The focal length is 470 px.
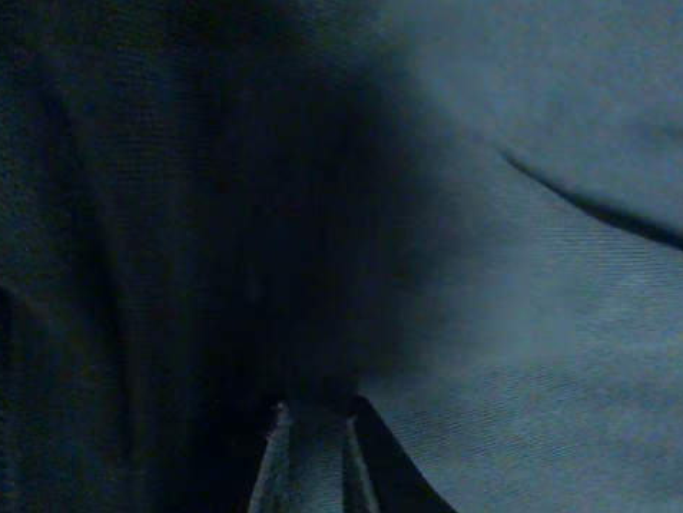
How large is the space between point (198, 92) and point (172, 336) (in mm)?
50

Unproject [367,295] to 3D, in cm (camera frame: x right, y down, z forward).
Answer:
(0.6, 0.9, 10.8)

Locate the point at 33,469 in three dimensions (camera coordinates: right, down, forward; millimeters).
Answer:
(-61, 42, 87)

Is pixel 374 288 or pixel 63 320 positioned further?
pixel 374 288

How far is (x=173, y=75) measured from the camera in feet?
0.29

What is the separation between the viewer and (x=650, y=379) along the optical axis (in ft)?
0.46

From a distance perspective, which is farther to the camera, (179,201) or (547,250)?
(547,250)

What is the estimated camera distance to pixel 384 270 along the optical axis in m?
0.11

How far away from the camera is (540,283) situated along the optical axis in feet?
0.41

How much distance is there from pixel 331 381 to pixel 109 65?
3.11 inches

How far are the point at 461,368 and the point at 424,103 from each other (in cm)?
6.5

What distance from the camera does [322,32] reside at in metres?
0.10

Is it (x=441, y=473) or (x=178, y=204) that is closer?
(x=178, y=204)

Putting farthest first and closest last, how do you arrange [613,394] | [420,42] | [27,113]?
1. [613,394]
2. [420,42]
3. [27,113]

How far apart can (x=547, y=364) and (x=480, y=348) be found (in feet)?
0.07

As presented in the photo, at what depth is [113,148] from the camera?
0.09 m

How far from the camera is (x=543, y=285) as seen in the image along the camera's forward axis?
12.5 centimetres

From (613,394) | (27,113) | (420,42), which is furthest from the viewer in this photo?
(613,394)

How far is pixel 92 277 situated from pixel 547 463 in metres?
0.12

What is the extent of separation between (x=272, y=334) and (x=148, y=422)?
0.03 metres

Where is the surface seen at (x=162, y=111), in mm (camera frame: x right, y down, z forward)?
(-36, -29, 90)

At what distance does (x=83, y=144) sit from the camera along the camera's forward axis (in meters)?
0.09

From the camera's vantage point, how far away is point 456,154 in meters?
0.12
